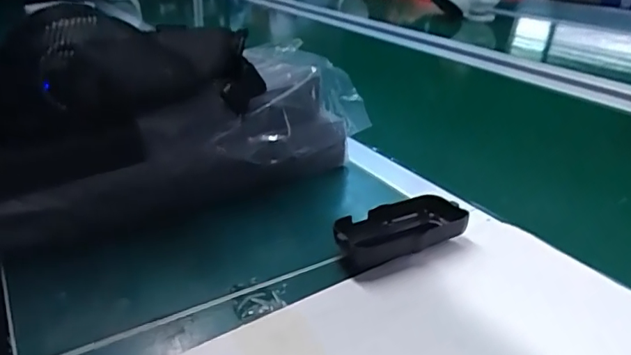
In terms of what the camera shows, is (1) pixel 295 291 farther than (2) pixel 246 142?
No

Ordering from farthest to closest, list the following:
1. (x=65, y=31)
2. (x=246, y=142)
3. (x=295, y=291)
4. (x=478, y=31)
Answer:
(x=478, y=31)
(x=246, y=142)
(x=65, y=31)
(x=295, y=291)

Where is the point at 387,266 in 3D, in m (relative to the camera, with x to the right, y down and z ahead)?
(0.056, 0.070, 0.418)

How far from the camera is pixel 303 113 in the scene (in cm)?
54.0

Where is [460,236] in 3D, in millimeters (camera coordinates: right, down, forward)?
(118, 48, 438)

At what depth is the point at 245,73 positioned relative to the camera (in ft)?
1.591

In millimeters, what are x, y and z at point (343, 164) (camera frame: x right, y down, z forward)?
(31, -14, 587)

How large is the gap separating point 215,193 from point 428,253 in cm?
21.0

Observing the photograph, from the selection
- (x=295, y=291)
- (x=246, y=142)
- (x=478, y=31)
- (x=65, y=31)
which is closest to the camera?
(x=295, y=291)

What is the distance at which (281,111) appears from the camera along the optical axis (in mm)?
496

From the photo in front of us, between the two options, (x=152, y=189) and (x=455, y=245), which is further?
(x=152, y=189)

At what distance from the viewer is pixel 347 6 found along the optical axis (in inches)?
72.61

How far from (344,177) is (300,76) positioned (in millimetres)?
117

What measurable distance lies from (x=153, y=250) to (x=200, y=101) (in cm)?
15.0

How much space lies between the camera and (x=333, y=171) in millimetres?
578

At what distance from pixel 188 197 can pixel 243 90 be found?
0.113m

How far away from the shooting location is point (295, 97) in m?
0.526

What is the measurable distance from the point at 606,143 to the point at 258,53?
1.864ft

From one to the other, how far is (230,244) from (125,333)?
0.621 ft

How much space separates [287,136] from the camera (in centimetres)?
50.7

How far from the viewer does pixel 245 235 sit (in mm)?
531

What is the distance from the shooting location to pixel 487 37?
1432 millimetres

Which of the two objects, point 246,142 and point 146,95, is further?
point 246,142
